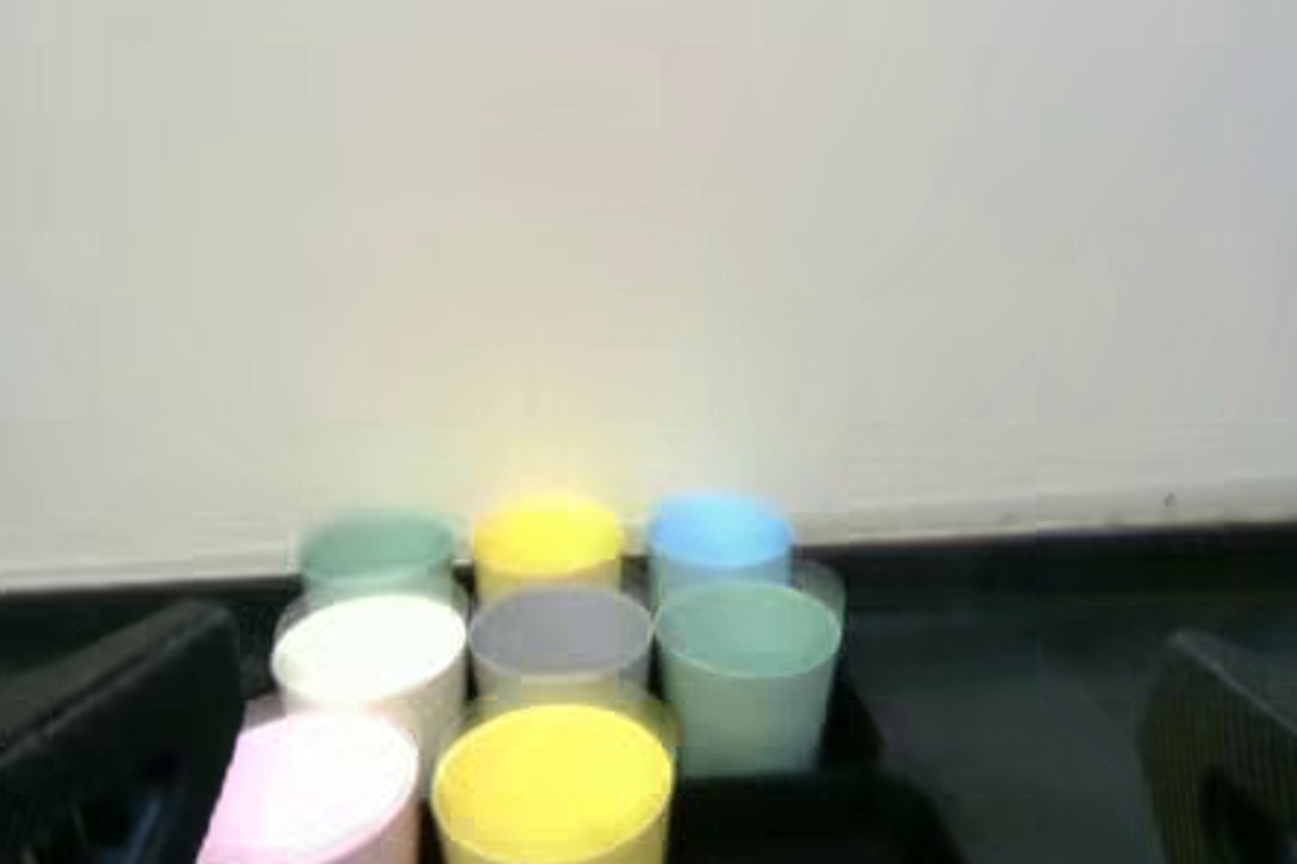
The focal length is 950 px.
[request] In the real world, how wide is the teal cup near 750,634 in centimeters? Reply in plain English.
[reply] Side to side, the width of the teal cup near 750,634 is about 6.7 centimeters.
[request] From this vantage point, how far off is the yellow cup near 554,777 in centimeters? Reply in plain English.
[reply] Seen from the camera, the yellow cup near 554,777 lies at a depth of 32.6 centimeters.
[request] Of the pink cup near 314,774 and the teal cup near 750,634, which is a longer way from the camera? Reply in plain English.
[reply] When the pink cup near 314,774 and the teal cup near 750,634 are compared by camera distance, the farther is the teal cup.
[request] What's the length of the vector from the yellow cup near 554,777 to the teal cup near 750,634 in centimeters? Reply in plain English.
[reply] distance from the yellow cup near 554,777 to the teal cup near 750,634 is roughly 12.3 centimeters
